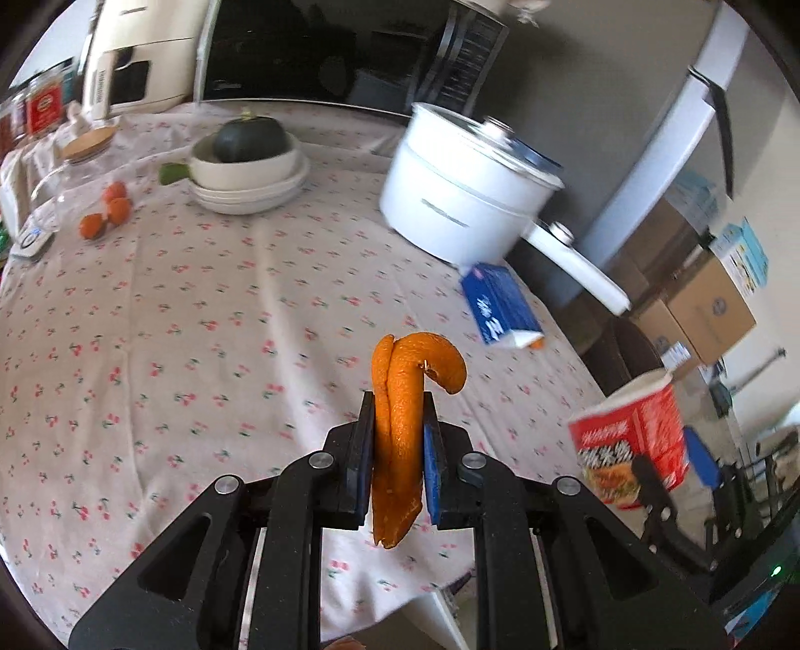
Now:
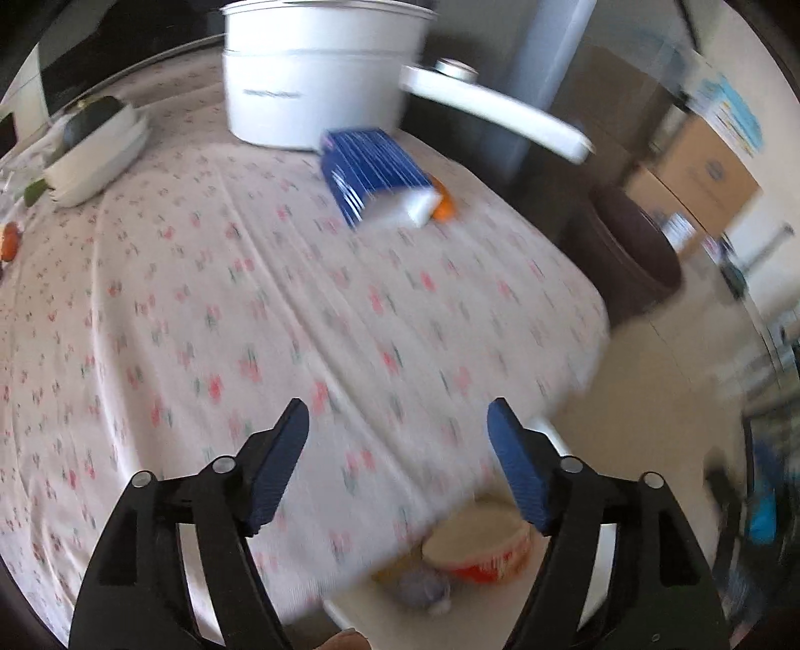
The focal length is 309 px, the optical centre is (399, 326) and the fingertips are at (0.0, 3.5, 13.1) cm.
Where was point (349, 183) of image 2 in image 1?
[494, 315]
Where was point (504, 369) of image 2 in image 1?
[563, 452]
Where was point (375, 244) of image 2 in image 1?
[499, 358]
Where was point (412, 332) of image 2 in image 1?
[521, 421]
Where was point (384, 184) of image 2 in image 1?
[518, 324]
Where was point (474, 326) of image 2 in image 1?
[549, 422]
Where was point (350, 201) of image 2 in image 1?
[490, 326]
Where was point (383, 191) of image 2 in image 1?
[516, 329]
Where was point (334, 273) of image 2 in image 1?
[481, 375]
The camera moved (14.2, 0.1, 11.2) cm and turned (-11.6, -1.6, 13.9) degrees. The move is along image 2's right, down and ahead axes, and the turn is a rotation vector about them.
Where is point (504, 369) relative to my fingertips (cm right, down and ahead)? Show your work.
Match in image 1: (563, 452)
Lens distortion: too large to triangulate
Depth ~ 18.8 cm
Right of the camera ~ 6.7 cm
Down from the camera ~ 2.7 cm
From the fingertips = (right, down, depth) - fingertips = (6.7, 2.7, 18.8) - (0.0, 3.5, 13.1) = (6.7, -0.8, 5.7) cm
Between the fingers? no
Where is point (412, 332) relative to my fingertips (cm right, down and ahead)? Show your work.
Match in image 1: (521, 421)
Lens distortion: too large to triangulate
Depth ~ 19.1 cm
Right of the camera = (x - centre x) * depth / focal length = (412 - 399) * 19.1 / 309 = 0.8 cm
Down from the camera = (y - centre y) * depth / focal length = (332 - 326) * 19.1 / 309 = 0.4 cm
From the fingertips = (right, down, depth) - fingertips = (0.8, 0.4, 19.1) - (0.0, 3.5, 13.1) = (0.8, -3.1, 6.0) cm
Between the fingers? no
